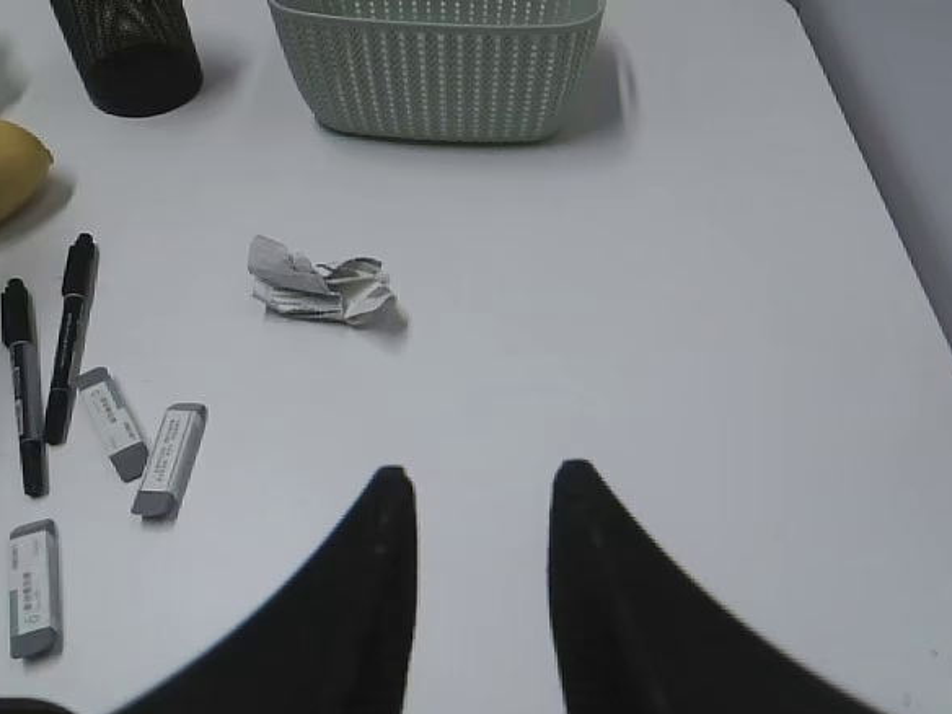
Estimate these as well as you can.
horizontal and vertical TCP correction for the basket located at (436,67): 0.9 in to the left; 1.5 in up
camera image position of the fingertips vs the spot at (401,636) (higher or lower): Higher
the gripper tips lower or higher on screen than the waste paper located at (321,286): Lower
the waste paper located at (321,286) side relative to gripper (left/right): Left
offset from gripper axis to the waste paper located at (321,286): 3.1 in to the left; 2.3 in down
